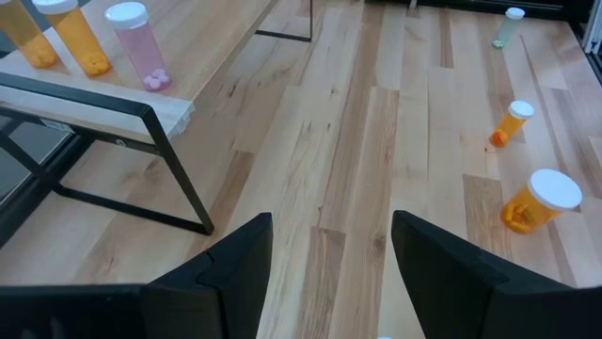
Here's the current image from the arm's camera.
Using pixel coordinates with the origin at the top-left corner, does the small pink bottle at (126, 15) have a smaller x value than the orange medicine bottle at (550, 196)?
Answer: yes
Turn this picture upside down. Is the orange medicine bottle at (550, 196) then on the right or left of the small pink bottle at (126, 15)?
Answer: left
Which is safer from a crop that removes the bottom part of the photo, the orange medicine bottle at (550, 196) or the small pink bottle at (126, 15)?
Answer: the small pink bottle
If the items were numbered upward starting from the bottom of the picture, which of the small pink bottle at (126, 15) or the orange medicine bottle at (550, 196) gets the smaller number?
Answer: the orange medicine bottle
